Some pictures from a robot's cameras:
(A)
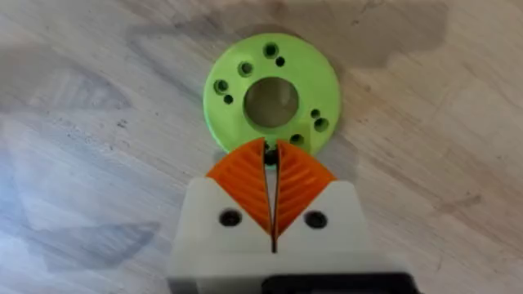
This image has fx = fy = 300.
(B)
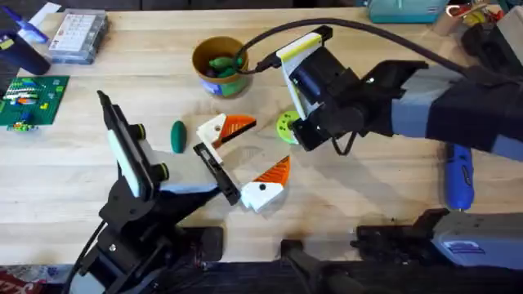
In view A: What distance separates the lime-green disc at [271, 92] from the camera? Around 20.3 centimeters.
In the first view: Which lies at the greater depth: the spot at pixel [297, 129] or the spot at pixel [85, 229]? The spot at pixel [85, 229].
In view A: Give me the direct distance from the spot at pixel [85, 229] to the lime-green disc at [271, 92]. Around 18.7 centimeters.
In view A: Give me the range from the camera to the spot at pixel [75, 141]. Around 21.8 centimeters.
